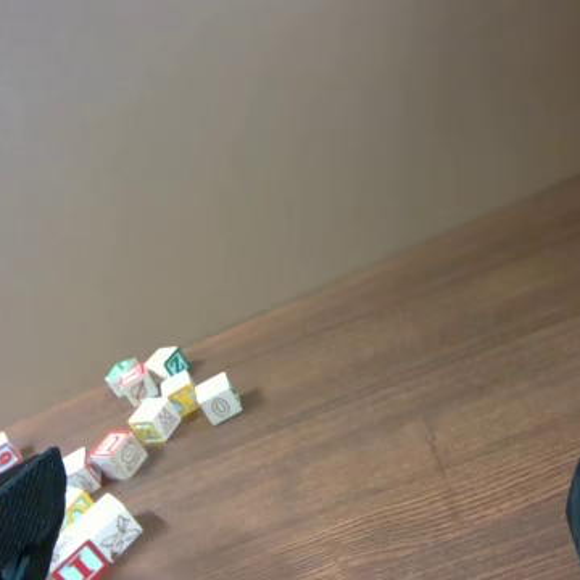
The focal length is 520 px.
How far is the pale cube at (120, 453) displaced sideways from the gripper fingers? Roughly 17.2 cm left for the pale cube at (120, 453).
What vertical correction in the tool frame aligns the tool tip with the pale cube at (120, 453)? The up/down offset of the pale cube at (120, 453) from the tool axis, in gripper coordinates, is 24.4 cm down.
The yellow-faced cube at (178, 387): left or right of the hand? I'd say left.
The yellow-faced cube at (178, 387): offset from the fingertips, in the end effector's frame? The fingertips will meet the yellow-faced cube at (178, 387) after a gripper-frame move of 13.5 cm left, 22.1 cm down and 34.1 cm forward.
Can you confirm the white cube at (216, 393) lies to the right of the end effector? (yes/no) no
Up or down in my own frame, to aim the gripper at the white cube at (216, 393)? To aim directly at the white cube at (216, 393), the end effector must shift, in its own frame, down.
